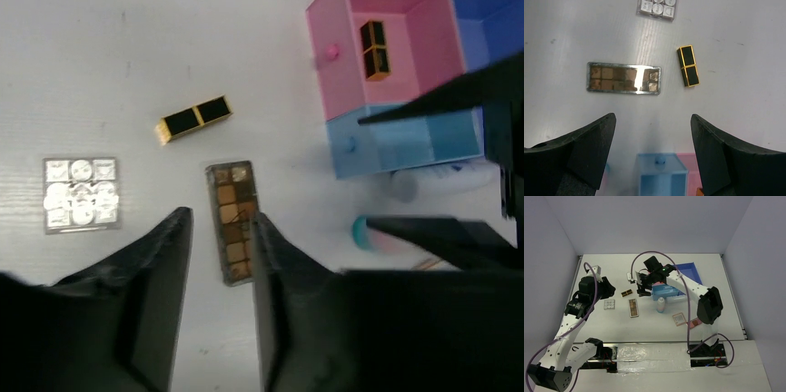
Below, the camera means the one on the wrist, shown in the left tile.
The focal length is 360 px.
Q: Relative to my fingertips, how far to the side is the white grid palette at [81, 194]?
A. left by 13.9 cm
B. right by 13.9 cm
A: A
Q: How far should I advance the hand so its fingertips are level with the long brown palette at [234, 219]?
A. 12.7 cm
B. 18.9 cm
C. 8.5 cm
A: A
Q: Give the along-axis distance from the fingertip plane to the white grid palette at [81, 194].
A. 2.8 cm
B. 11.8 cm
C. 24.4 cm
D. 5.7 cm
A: B
